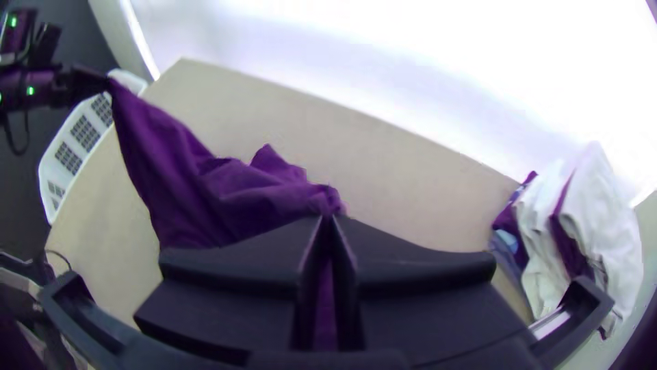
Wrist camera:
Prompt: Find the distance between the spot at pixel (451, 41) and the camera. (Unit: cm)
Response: 30.5

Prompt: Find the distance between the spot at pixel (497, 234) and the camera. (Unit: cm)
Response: 29.2

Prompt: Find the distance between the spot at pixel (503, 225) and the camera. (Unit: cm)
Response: 28.5

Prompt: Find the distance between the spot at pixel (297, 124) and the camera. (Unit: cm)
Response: 42.5

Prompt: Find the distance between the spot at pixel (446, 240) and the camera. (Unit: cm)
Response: 30.9

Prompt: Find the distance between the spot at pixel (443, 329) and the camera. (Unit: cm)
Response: 2.8

